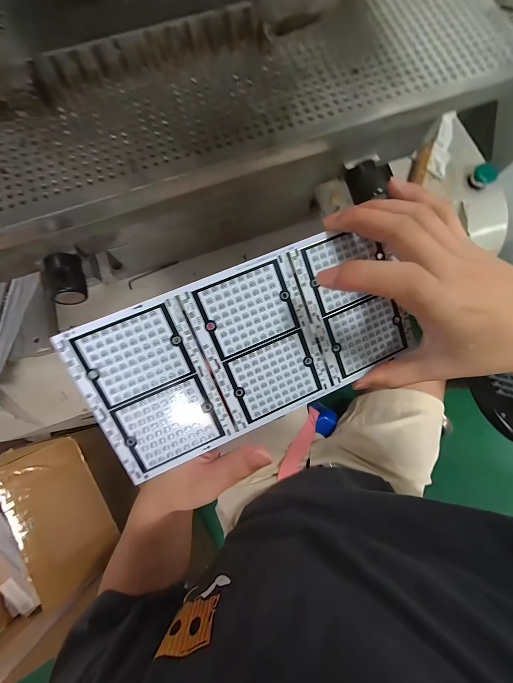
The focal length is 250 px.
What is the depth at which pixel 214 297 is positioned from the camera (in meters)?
0.172

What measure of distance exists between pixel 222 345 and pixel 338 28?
34.8 cm

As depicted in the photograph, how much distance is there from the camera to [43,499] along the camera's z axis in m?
0.580

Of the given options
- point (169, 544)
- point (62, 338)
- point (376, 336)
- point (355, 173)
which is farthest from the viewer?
point (355, 173)

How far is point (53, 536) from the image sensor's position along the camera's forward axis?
572mm

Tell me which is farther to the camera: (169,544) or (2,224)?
(169,544)

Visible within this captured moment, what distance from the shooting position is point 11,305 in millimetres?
363

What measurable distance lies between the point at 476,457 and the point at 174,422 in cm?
70.8

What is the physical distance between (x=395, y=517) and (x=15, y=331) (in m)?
0.549

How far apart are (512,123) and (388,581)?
0.716m

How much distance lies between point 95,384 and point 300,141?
0.877 feet

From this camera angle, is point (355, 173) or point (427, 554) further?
point (355, 173)

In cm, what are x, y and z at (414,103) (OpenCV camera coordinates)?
(15.0, -22.6, 24.0)

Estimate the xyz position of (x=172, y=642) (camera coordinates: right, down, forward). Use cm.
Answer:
(-6.5, 23.1, 19.8)

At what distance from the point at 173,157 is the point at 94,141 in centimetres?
7.5

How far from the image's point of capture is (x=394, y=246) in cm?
15.9

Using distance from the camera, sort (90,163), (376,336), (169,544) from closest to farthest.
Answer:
(376,336) < (90,163) < (169,544)

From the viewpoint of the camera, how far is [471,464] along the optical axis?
0.587 meters

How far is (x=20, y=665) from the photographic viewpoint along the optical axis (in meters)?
0.482

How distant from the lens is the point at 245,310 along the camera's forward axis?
0.178m

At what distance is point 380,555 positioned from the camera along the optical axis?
23.9 cm

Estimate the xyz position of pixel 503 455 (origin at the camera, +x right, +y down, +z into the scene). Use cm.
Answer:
(51.2, 23.6, 53.5)

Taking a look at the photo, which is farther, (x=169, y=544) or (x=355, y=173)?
(x=355, y=173)
